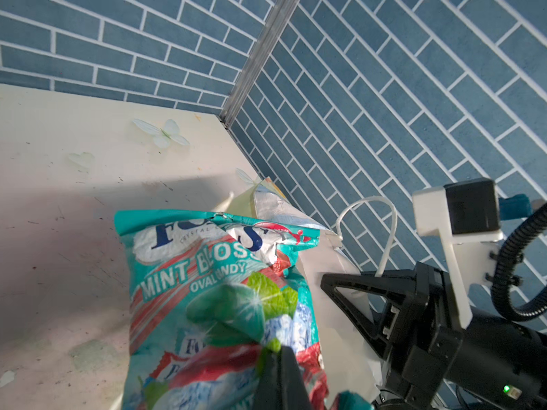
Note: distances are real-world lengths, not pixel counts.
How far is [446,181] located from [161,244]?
55.8 cm

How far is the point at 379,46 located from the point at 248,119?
0.386 meters

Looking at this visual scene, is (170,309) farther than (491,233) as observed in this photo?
No

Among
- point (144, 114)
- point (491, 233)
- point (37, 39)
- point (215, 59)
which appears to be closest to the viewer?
point (491, 233)

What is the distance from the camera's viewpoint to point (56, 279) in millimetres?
274

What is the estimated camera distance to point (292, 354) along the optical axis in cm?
8.3

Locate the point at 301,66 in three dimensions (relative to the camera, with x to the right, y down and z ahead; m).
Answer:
(0.073, -0.330, 0.607)

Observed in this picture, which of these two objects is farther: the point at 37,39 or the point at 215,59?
the point at 215,59

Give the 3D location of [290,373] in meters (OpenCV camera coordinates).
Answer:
(0.006, 0.052, 0.072)

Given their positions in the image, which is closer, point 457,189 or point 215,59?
point 457,189

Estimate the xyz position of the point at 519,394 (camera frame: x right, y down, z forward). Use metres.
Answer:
(0.154, 0.110, 0.131)

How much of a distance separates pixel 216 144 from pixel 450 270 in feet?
1.918

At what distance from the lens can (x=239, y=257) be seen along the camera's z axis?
11.4cm

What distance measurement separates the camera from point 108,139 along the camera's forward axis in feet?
1.401

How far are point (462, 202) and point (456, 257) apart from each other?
0.035m

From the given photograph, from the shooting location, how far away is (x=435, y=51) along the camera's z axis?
0.455 meters

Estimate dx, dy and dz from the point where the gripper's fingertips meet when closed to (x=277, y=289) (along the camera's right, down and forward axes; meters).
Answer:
(-0.001, -0.019, 0.012)

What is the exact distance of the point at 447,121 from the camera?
46.1 cm

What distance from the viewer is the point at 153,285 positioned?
0.109m

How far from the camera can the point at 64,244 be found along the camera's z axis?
0.298 m

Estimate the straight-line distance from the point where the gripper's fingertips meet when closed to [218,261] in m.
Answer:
0.046

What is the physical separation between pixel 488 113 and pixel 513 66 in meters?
0.071

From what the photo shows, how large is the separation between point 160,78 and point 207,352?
2.076ft

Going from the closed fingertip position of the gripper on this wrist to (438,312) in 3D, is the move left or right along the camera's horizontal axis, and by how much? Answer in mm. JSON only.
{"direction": "right", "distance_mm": 114}

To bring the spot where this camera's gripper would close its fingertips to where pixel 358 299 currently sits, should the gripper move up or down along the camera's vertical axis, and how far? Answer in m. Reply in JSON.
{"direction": "down", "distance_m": 0.025}

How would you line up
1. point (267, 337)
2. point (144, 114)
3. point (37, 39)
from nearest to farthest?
point (267, 337) < point (37, 39) < point (144, 114)

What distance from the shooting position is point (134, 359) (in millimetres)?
95
